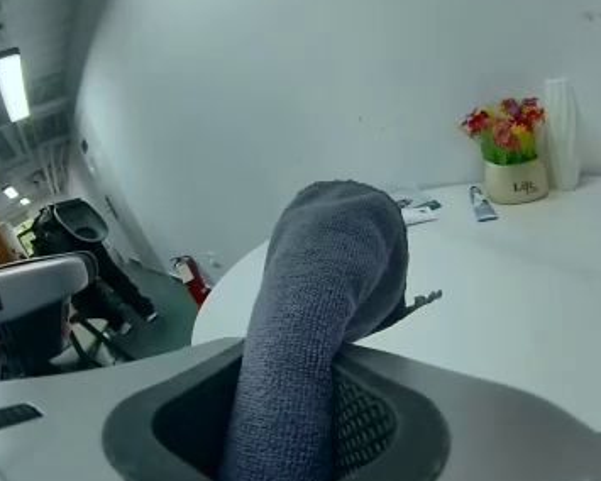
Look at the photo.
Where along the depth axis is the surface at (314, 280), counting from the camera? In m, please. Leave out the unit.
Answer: 0.094
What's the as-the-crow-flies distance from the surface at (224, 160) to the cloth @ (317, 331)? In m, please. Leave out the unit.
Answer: 1.082
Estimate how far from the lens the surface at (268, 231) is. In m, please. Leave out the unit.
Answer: 1.126
